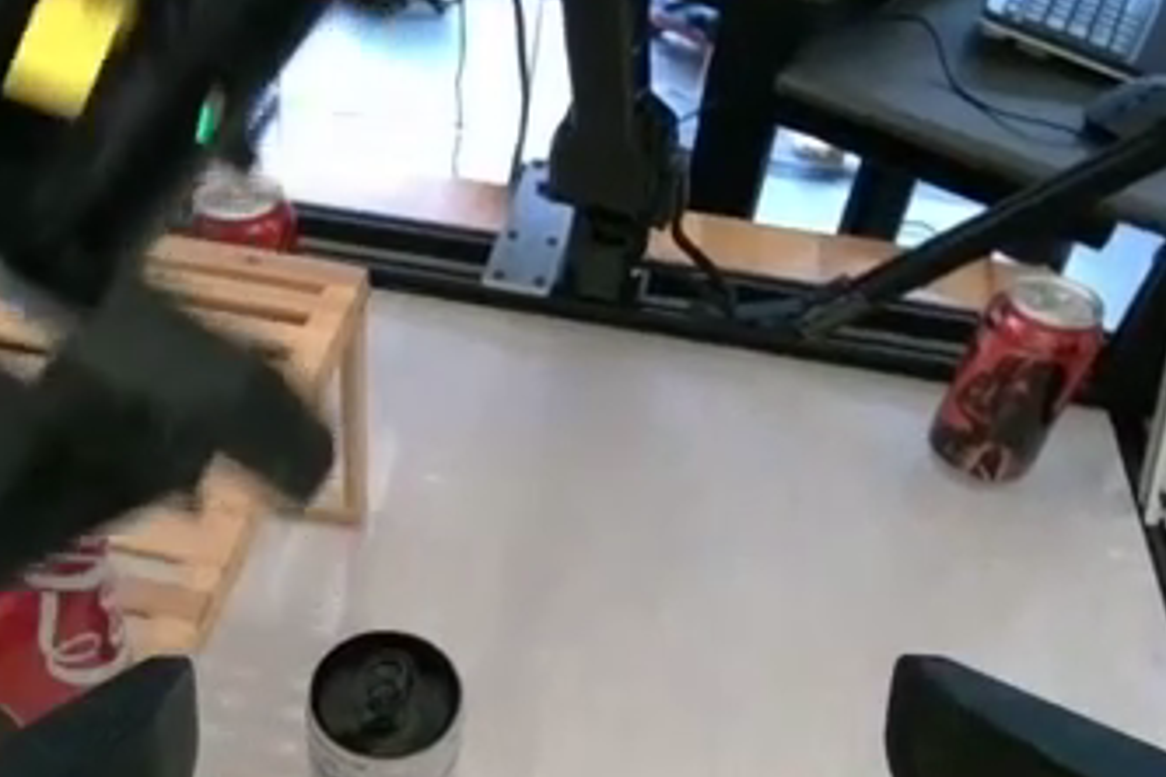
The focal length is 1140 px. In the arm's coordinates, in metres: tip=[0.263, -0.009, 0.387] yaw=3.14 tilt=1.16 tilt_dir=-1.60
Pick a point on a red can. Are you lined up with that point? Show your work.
Red can: pixel (1, 642)
Spot straight below the gripper: below the picture
Offset right in the picture ≈ -0.109 m
Offset up in the picture ≈ 0.116 m
Picture right, in the arm's axes = (cos(yaw), sin(yaw)) = (cos(3.14), sin(3.14)) = (-1.000, 0.002)
Picture up, in the arm's axes = (-sin(yaw), cos(yaw)) = (-0.002, -1.000)
Move = offset right * picture right + offset up * picture up = -0.109 * (-1.000, 0.002) + 0.116 * (-0.002, -1.000) = (0.109, -0.116) m
Goal = tip + move = (0.263, -0.009) + (0.109, -0.116) = (0.372, -0.125) m
Length of the move = sqrt(0.109^2 + (-0.116)^2) = 0.159 m
Lined up (within 0.02 m)? 0.159 >= 0.02, so no
